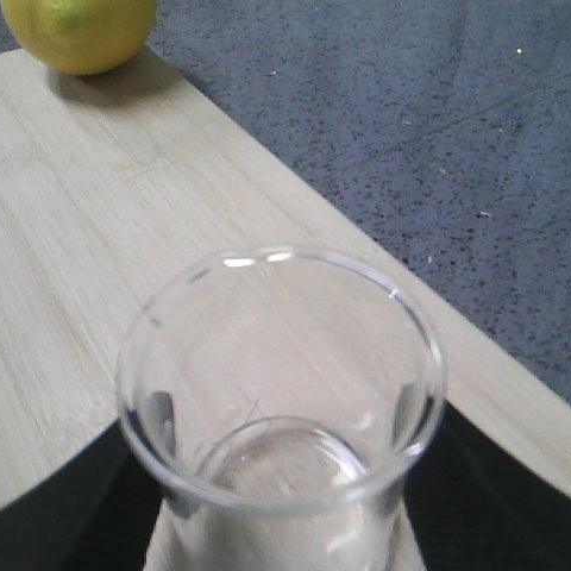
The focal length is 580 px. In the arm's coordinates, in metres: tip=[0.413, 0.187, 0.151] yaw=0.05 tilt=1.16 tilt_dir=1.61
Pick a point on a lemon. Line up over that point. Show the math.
Lemon: at (81, 36)
Where the gripper would land: (294, 483)
Error right in the image ≈ -0.081 m
Error up in the image ≈ 0.173 m
Image right, in the arm's axes = (cos(yaw), sin(yaw)) = (cos(0.05), sin(0.05)) = (0.999, 0.050)
Image up, in the arm's axes = (-sin(yaw), cos(yaw)) = (-0.050, 0.999)
Move = error right × image right + error up × image up = -0.081 × (0.999, 0.050) + 0.173 × (-0.050, 0.999) = (-0.090, 0.169) m
Goal = tip + move = (0.413, 0.187) + (-0.090, 0.169) = (0.323, 0.356) m
Length of the move = √((-0.090)² + 0.169²) = 0.191 m
Already lined up (within 0.02 m)? 0.191 ≥ 0.02, so no
